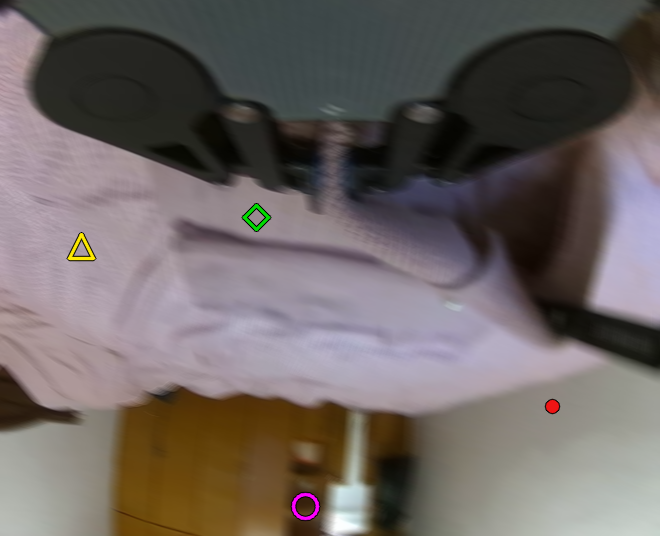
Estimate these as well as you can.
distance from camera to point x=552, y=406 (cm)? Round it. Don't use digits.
one hundred sixty-three centimetres

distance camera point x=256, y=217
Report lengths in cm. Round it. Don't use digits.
twenty-six centimetres

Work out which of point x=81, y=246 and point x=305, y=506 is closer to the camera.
point x=81, y=246

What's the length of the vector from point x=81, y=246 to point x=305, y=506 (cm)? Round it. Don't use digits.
three hundred fifty-three centimetres

